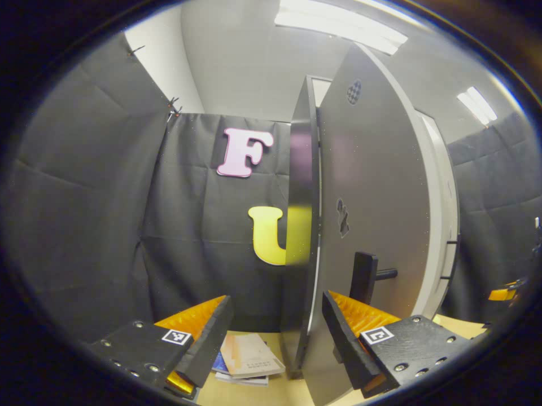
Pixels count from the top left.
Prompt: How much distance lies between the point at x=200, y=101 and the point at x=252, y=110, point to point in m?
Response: 0.771

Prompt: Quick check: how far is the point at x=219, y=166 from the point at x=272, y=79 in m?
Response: 1.653

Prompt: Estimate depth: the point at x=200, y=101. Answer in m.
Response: 1.937

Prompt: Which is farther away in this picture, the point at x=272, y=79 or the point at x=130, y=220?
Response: point at x=272, y=79

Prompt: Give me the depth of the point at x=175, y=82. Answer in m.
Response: 1.175

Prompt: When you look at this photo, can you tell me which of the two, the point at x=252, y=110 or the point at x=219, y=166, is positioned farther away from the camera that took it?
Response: point at x=252, y=110

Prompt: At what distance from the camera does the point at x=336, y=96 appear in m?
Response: 0.277

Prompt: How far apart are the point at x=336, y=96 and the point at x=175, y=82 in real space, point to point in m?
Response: 1.760

